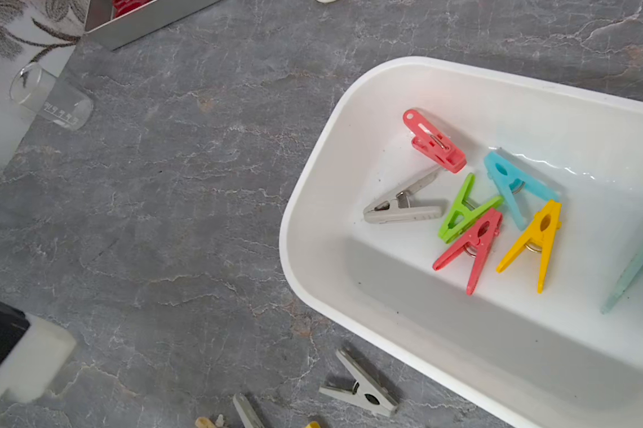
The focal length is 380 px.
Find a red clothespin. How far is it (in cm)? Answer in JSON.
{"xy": [432, 142], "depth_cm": 26.8}
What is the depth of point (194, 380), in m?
0.318
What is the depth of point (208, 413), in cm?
30.5
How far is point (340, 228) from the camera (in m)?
0.288
